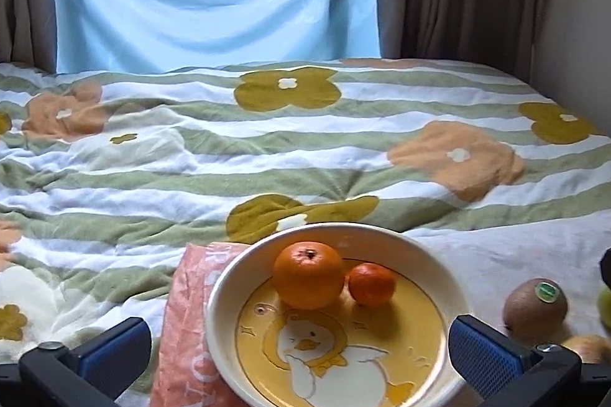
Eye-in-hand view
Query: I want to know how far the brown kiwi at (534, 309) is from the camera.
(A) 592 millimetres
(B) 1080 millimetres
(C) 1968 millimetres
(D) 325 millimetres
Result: (D) 325 millimetres
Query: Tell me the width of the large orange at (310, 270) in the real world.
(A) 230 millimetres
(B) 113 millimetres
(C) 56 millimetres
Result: (C) 56 millimetres
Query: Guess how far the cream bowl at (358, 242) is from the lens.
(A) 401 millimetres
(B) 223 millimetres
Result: (A) 401 millimetres
